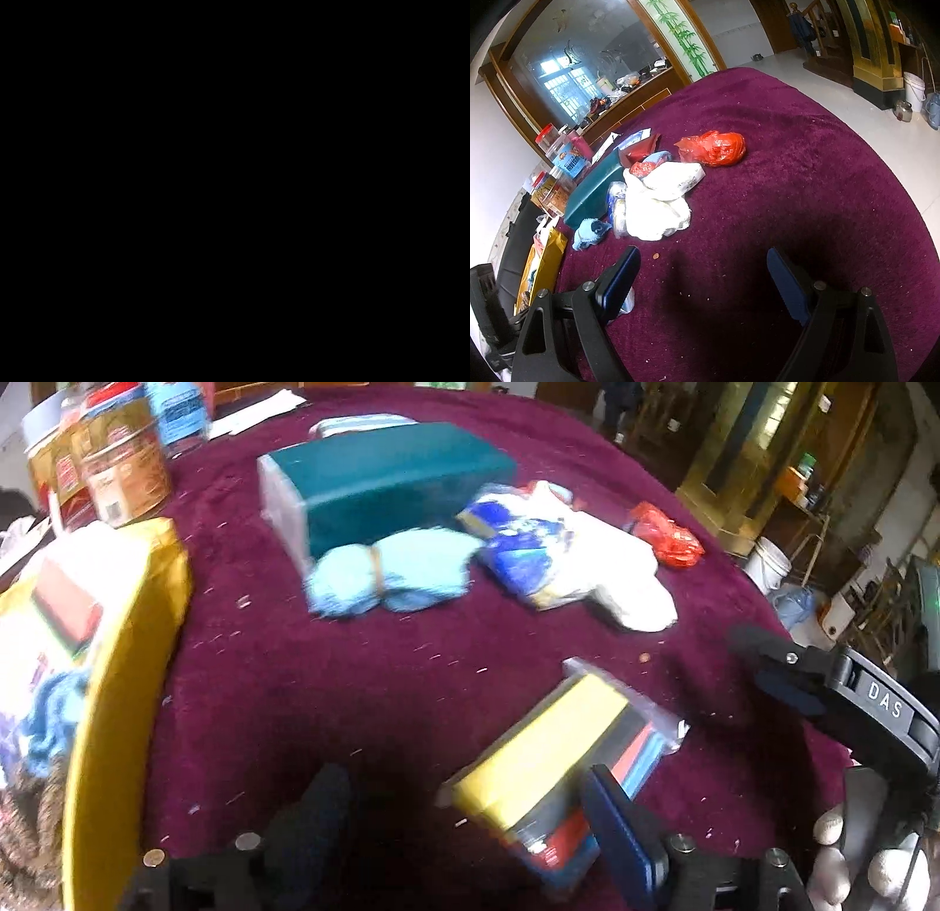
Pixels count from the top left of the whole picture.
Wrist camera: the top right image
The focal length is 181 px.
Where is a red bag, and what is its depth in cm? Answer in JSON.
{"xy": [713, 150], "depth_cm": 18.1}
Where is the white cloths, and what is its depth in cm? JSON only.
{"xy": [658, 205], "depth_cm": 17.1}
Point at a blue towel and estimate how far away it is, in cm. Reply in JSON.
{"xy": [590, 231], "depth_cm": 20.8}
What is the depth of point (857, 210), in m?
0.101
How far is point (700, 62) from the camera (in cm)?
99.1
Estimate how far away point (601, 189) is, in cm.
23.8
